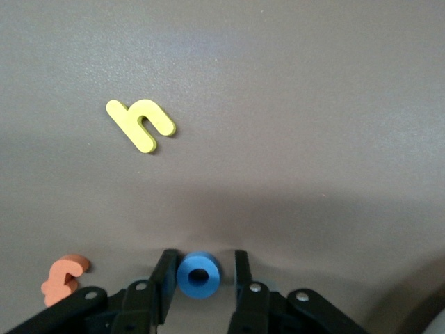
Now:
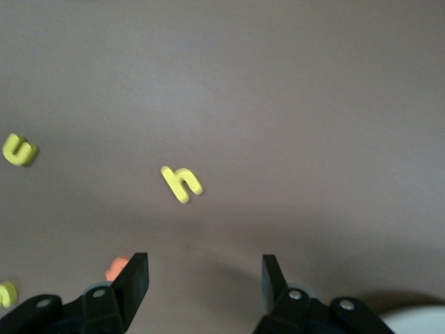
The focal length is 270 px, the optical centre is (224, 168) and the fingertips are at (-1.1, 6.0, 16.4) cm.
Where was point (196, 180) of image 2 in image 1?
[164, 116]
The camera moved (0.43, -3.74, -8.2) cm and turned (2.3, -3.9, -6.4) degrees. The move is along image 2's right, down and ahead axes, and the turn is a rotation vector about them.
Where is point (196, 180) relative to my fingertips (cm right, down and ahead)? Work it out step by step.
Match in image 1: (164, 116)
Lens distortion: small
Corrected for the turn = (164, 116) rotated by (-2.3, 3.9, 6.4) degrees = (189, 122)
Shift in y = 122 - 180 = -58 px
Pixels from centre = 122 - 168 = -46 px
Depth = (focal length * move down - pixels from centre * move ahead) / shift = (270 * (-3.74) - (-46) * (-8.2)) / (-58) = (-1009.8 - 377.2) / (-58) = -1387 / (-58) = 23.9 cm
Right of the camera = (x - centre x) * depth / focal length = (196 - 224) * 23.9 / 270 = -2.5 cm
Down from the camera = (y - centre y) * depth / focal length = (180 - 168) * 23.9 / 270 = 1.1 cm
Offset = (right, down, depth) - fingertips = (-2.5, 1.1, 23.9) - (-1.1, 6.0, 16.4) = (-1.4, -4.9, 7.5) cm
If I closed now, would that point be between the fingertips? no
